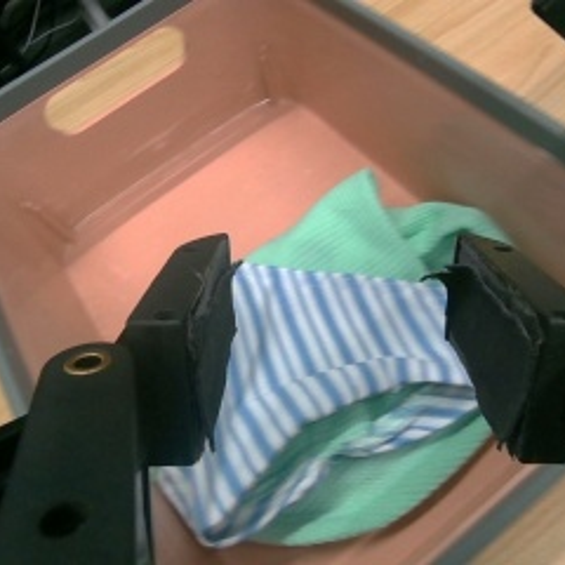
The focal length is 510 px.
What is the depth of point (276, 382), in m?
0.205
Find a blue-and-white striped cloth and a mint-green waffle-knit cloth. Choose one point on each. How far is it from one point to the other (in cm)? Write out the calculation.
Blue-and-white striped cloth: at (337, 342), depth: about 21.4 cm
Mint-green waffle-knit cloth: at (363, 238), depth: about 23.4 cm
Gap across the image: about 4.7 cm
Depth gap = 23.4 - 21.4 = 2.0 cm
Straight-line distance = sqrt(gap across the image^2 + depth gap^2) = sqrt(4.7^2 + 2.0^2) = 5.1 cm
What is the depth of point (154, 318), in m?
0.078
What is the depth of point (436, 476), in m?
0.198
